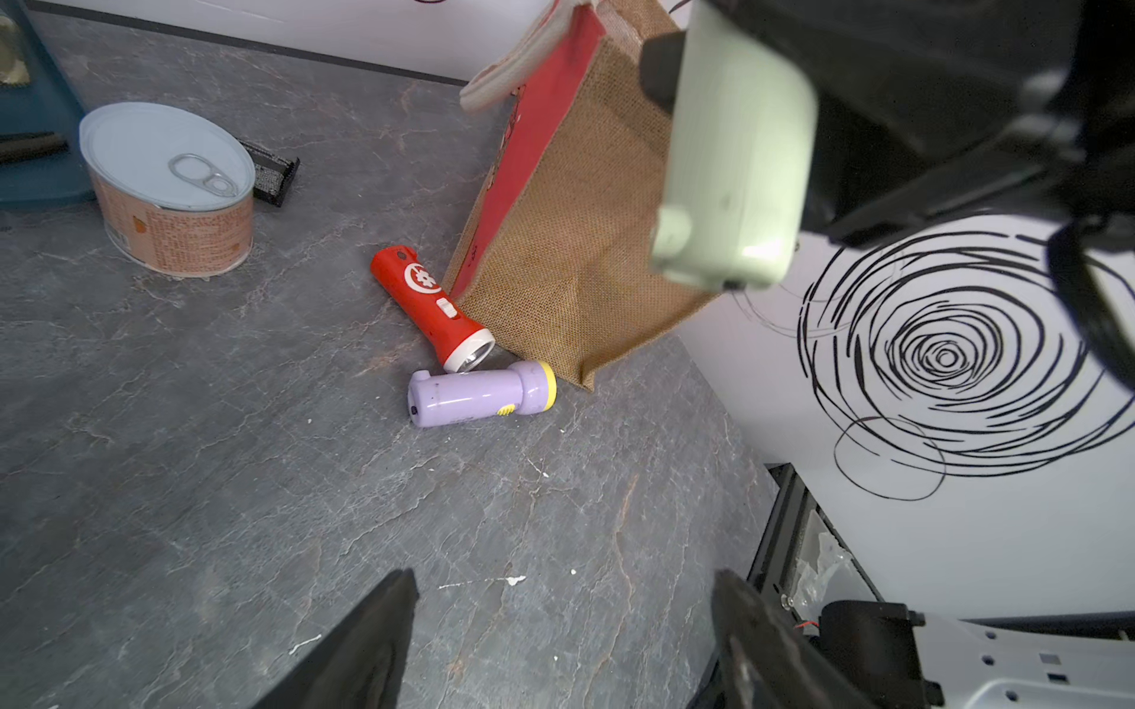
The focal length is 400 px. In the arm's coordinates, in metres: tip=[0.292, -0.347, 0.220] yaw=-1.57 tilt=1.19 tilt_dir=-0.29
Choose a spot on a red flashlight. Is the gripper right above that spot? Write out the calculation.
Red flashlight: at (430, 308)
Where the gripper would land: (362, 633)
Error right in the image ≈ -0.013 m (as if seen from straight overhead; perspective puts the point's pixel right of the landing spot)
Error up in the image ≈ 0.209 m
Image right, in the arm's axes = (cos(yaw), sin(yaw)) = (cos(-1.57), sin(-1.57)) = (0.001, -1.000)
Image up, in the arm's axes = (-sin(yaw), cos(yaw)) = (1.000, 0.001)
Move = error right × image right + error up × image up = -0.013 × (0.001, -1.000) + 0.209 × (1.000, 0.001) = (0.209, 0.013) m
Target = tip + move = (0.292, -0.347) + (0.209, 0.013) = (0.501, -0.334) m
Distance to move = √(0.209² + 0.013²) = 0.209 m
Lined up (within 0.02 m)? 0.209 ≥ 0.02, so no
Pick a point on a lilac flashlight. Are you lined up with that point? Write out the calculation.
Lilac flashlight: at (479, 393)
Where the gripper would land: (362, 633)
Error right in the image ≈ 0.039 m
Error up in the image ≈ 0.149 m
Image right, in the arm's axes = (cos(yaw), sin(yaw)) = (cos(-1.57), sin(-1.57)) = (0.001, -1.000)
Image up, in the arm's axes = (-sin(yaw), cos(yaw)) = (1.000, 0.001)
Move = error right × image right + error up × image up = 0.039 × (0.001, -1.000) + 0.149 × (1.000, 0.001) = (0.149, -0.039) m
Target = tip + move = (0.292, -0.347) + (0.149, -0.039) = (0.441, -0.386) m
Distance to move = √(0.149² + (-0.039)²) = 0.154 m
Lined up (within 0.02 m)? 0.154 ≥ 0.02, so no
